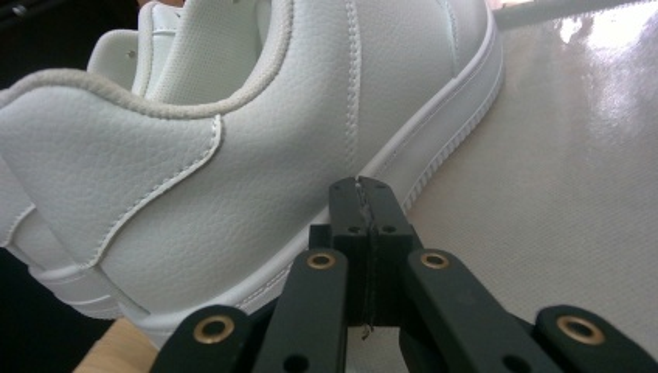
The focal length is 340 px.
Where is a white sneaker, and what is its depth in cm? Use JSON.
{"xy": [174, 177], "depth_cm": 10.1}
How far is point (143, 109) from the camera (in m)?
0.094
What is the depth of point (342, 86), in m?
0.109
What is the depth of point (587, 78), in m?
0.169
